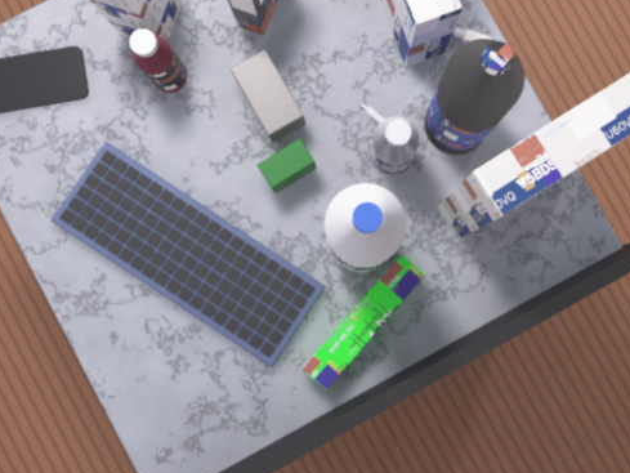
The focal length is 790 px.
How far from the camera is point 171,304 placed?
108.3cm

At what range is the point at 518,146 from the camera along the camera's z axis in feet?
2.506

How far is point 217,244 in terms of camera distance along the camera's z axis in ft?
3.510

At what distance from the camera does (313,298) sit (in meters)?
1.062

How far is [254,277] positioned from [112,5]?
38.4 cm

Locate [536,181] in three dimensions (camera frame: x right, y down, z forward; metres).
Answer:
(0.217, -0.054, 0.761)

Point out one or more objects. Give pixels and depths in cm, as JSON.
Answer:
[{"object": "bottle", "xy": [473, 96], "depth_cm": 82.9}, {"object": "box", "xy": [363, 321], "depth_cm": 103.3}]

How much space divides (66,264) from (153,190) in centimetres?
15.7

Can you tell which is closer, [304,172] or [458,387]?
[304,172]

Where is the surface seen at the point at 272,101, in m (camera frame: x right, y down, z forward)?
(-0.055, -0.178, 1.041)

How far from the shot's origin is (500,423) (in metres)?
1.797

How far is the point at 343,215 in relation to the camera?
812 mm

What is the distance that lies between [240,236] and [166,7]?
0.319 meters

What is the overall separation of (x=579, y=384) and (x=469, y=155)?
3.074 ft

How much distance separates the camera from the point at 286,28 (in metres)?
1.106

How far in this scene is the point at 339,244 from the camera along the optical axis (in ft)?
2.729
